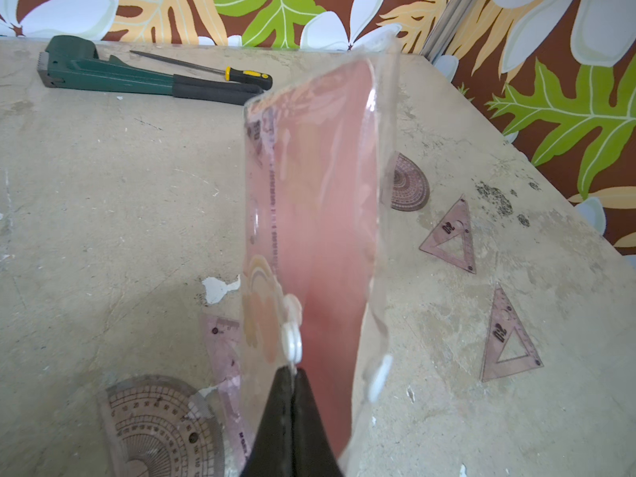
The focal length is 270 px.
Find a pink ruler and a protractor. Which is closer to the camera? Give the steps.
Pink ruler: at (220, 328), depth: about 19.7 cm
Protractor: at (161, 424), depth: about 16.2 cm
Comparison: 16.2 < 19.7
Closer: protractor
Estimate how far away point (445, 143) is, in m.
0.412
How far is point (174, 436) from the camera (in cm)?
16.0
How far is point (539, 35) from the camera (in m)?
0.466
